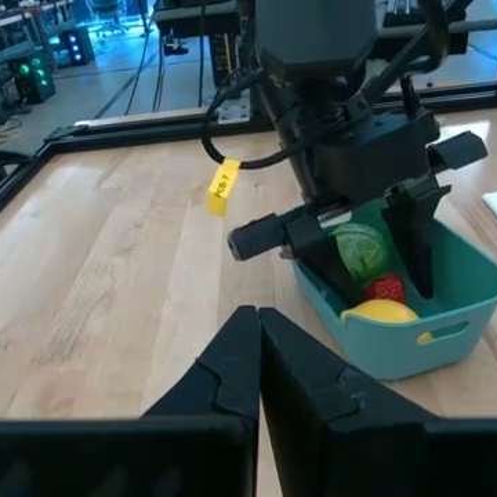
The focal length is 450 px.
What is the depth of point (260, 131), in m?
0.714
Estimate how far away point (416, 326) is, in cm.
24.2
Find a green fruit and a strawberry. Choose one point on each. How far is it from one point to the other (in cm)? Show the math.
Green fruit: at (362, 246), depth ≈ 32.2 cm
Strawberry: at (387, 285), depth ≈ 31.6 cm
Gap across the image ≈ 3.2 cm
Depth gap = 32.2 - 31.6 = 0.6 cm
Total distance = sqrt(gap across the image^2 + depth gap^2) = sqrt(3.2^2 + 0.6^2) = 3.3 cm
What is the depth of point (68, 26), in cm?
467.3
